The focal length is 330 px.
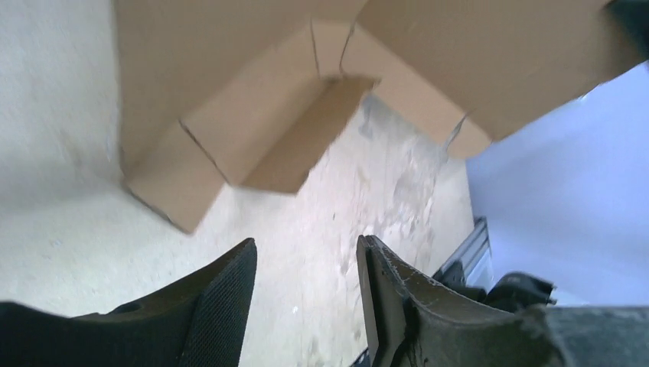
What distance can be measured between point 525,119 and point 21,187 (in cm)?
45.7

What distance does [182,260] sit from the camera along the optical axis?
0.225 meters

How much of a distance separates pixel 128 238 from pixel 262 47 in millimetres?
187

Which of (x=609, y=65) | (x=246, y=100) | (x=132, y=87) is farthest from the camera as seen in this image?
(x=609, y=65)

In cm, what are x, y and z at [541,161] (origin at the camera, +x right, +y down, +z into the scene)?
(43.0, -5.0, 66.1)

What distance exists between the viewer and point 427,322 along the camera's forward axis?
0.064 meters

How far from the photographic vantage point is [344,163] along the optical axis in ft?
1.227

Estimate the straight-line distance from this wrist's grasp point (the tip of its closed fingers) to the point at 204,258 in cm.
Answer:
12.5

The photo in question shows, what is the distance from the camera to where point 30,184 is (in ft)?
0.552

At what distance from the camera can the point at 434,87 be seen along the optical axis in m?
0.393

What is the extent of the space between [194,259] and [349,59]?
262mm

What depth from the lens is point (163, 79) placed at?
0.734 ft

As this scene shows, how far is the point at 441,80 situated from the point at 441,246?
11.79 inches

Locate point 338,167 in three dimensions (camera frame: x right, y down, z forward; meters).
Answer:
(0.010, -0.021, 0.365)

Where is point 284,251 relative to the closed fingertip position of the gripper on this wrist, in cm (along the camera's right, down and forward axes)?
(-3.3, 3.5, 14.8)

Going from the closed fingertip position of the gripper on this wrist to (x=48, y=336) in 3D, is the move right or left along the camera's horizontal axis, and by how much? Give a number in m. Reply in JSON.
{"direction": "left", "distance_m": 0.027}

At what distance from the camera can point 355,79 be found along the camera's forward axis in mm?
354

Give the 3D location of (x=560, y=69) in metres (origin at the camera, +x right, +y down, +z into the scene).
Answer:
(0.236, -0.120, 0.332)

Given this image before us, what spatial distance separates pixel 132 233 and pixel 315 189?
0.566 feet

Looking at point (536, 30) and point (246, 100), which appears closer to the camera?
point (246, 100)

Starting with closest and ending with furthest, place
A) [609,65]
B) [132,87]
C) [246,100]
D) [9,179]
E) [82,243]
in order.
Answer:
[9,179] → [82,243] → [132,87] → [246,100] → [609,65]

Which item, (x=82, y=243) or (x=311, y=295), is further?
(x=311, y=295)

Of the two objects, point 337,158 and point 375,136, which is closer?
point 337,158

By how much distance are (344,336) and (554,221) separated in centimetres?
55.5

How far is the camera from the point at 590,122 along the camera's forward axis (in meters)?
0.599

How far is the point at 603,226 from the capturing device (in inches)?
24.44

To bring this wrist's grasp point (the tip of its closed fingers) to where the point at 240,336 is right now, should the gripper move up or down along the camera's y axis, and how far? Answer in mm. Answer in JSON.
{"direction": "down", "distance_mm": 30}
